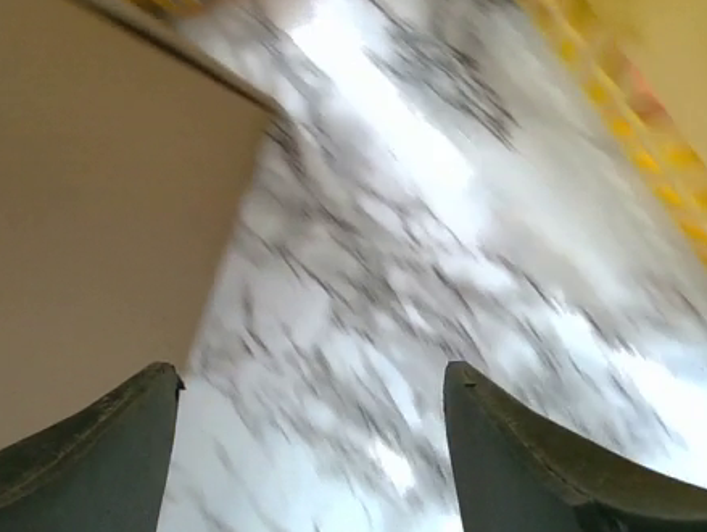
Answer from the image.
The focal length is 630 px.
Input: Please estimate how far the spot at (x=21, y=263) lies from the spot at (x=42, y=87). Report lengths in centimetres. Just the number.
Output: 5
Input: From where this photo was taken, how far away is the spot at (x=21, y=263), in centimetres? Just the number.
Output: 16
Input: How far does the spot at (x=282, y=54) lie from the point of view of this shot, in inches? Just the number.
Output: 11
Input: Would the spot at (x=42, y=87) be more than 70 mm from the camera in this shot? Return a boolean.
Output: true
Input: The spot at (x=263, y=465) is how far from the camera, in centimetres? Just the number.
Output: 30
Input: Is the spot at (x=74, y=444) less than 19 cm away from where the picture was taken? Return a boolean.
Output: true
